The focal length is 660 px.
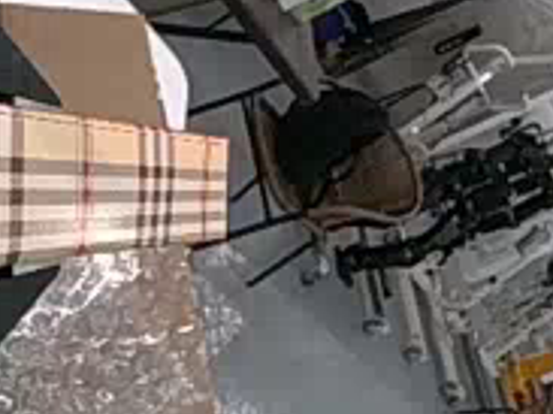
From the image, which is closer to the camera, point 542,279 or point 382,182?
point 382,182

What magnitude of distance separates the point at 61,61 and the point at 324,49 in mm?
4390

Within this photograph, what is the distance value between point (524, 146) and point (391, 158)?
3.197 feet

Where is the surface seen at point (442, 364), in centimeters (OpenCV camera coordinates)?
(109.1, 102.8, 426.5)

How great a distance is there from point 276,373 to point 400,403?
4.128 ft

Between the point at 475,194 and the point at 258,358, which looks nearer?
the point at 258,358

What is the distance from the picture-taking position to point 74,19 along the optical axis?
34.8cm

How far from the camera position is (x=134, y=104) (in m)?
0.347

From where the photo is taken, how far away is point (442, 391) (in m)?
4.229

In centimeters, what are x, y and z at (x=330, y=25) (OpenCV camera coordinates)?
(38.5, -127.3, 453.9)

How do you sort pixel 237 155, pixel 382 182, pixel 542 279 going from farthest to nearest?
1. pixel 542 279
2. pixel 237 155
3. pixel 382 182

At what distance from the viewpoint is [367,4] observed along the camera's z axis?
15.666 feet

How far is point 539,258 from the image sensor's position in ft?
15.850

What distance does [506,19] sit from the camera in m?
4.481

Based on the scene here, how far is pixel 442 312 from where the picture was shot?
449.3 cm

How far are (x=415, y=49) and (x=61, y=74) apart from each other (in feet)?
14.869

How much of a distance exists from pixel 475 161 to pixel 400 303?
1.370 m

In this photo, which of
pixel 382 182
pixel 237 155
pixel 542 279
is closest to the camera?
pixel 382 182

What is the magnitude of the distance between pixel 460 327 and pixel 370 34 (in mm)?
2211

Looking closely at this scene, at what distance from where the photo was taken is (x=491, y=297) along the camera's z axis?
16.379 ft

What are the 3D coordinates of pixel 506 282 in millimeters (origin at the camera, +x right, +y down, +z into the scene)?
(1742, 572, 4879)

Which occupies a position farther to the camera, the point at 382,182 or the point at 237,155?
the point at 237,155

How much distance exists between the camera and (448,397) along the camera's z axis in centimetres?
421.7
